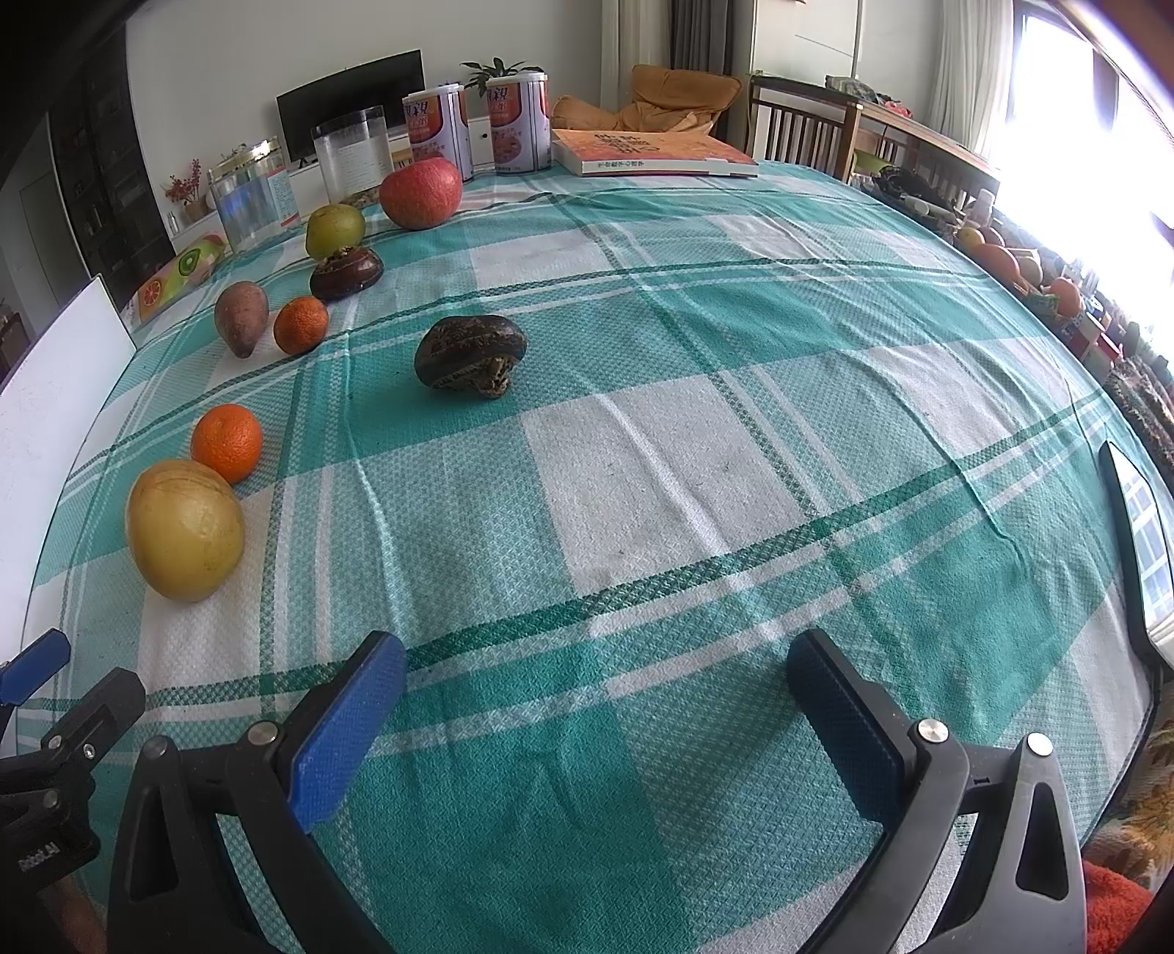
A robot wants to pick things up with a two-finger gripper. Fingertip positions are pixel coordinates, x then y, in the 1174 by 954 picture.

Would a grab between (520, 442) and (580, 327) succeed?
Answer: No

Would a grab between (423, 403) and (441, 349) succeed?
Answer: Yes

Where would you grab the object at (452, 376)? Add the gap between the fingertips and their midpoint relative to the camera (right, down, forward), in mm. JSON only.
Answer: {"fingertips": [[398, 371], [558, 365]], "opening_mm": 66, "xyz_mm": [-47, -53, 165]}

